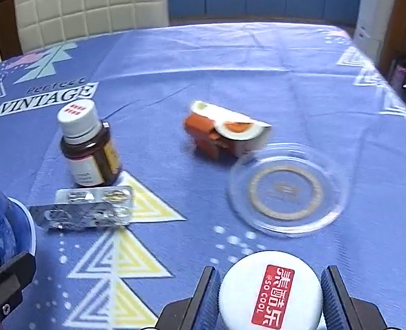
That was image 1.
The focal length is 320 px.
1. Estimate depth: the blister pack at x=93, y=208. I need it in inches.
8.4
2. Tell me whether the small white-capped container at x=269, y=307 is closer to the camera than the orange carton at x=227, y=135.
Yes.
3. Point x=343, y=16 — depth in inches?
106.5
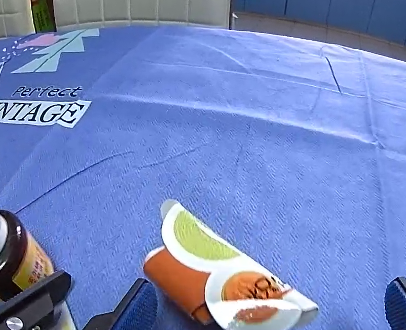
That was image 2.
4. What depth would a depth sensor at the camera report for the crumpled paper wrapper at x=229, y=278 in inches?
4.6
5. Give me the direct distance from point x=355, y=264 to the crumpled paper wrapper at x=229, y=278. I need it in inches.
3.3
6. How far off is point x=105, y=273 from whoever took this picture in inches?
6.5
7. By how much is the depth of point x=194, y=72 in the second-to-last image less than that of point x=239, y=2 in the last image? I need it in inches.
89.4
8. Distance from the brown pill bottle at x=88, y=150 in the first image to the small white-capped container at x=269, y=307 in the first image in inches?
7.3
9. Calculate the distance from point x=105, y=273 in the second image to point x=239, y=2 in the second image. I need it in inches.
116.7
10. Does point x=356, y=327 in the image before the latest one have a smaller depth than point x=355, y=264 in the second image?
Yes.
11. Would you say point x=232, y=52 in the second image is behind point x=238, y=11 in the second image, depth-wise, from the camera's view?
No.
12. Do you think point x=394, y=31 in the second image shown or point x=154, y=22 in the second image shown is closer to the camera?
point x=154, y=22 in the second image shown
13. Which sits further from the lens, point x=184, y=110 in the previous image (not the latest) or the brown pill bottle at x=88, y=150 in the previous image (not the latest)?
point x=184, y=110 in the previous image (not the latest)
